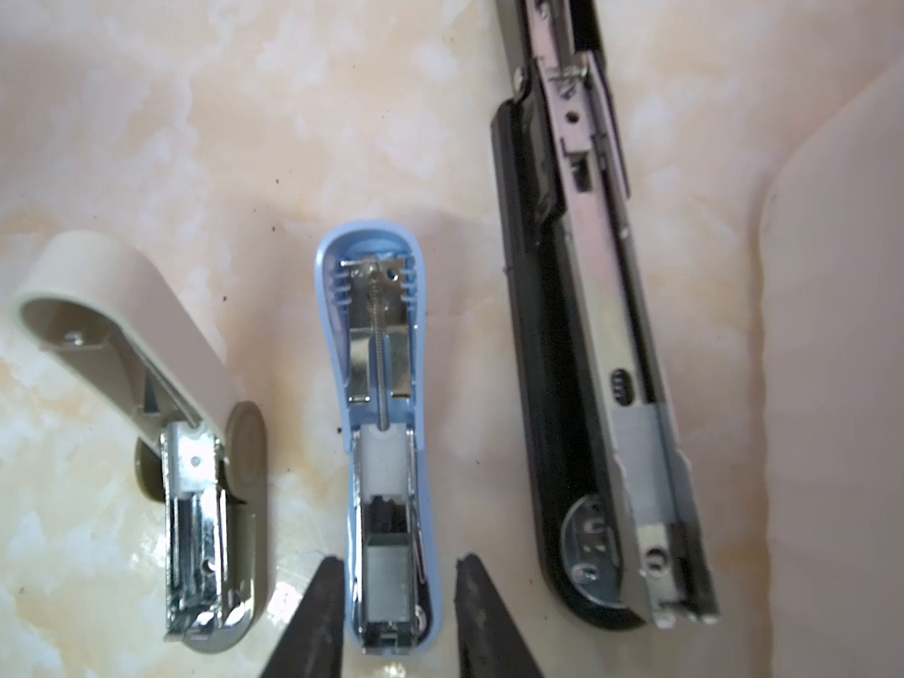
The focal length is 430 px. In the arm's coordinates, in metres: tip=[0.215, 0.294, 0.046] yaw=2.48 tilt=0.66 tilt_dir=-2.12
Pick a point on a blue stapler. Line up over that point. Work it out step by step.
Blue stapler: pixel (381, 375)
Going straight down, the gripper lands at: (400, 548)
Error right in the image ≈ -0.005 m
Error up in the image ≈ 0.043 m
Image right, in the arm's axes = (cos(yaw), sin(yaw)) = (cos(2.48), sin(2.48)) = (-0.789, 0.614)
Image up, in the arm's axes = (-sin(yaw), cos(yaw)) = (-0.614, -0.789)
Move = error right * image right + error up * image up = -0.005 * (-0.789, 0.614) + 0.043 * (-0.614, -0.789) = (-0.022, -0.037) m
New position = tip + move = (0.215, 0.294) + (-0.022, -0.037) = (0.193, 0.257) m
Length of the move = sqrt((-0.022)^2 + (-0.037)^2) = 0.043 m
Lined up before moving (within 0.02 m)? 0.043 >= 0.02, so no
